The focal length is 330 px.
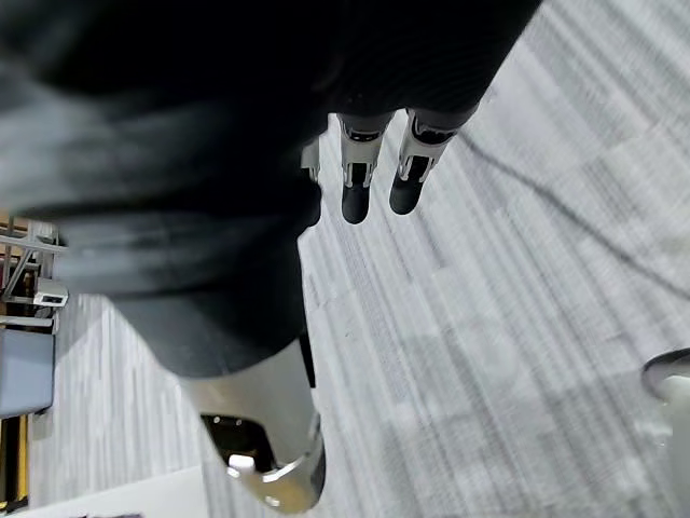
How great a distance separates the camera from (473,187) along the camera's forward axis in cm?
58.7

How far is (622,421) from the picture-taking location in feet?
1.388

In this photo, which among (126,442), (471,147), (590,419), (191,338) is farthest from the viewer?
(126,442)

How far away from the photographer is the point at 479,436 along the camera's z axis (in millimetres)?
518

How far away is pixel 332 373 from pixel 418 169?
2.072 ft

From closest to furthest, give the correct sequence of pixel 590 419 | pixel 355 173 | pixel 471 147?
pixel 355 173 → pixel 590 419 → pixel 471 147

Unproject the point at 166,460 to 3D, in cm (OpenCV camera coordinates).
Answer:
(-58.3, 64.2, 112.4)

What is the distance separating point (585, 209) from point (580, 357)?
0.220 metres

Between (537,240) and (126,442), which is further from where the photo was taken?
(126,442)

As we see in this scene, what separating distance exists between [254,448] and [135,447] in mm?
1572

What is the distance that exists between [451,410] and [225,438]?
1.842 ft

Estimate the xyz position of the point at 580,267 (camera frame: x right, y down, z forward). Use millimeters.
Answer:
(362, -10, 480)

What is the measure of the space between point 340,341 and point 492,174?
17.45 inches

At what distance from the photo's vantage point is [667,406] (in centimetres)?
39.8

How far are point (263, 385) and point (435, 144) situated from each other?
0.103 metres

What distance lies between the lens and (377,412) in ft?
2.071

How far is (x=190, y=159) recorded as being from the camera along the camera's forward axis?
0.046 m

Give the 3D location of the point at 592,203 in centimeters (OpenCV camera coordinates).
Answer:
(38.6, -10.6, 48.7)

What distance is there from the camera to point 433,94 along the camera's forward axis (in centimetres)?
7.1

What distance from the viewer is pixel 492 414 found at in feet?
1.681

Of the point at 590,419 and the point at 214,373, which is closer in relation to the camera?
the point at 214,373

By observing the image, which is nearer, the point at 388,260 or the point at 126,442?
the point at 388,260

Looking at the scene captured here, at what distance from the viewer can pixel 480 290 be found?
0.551 metres
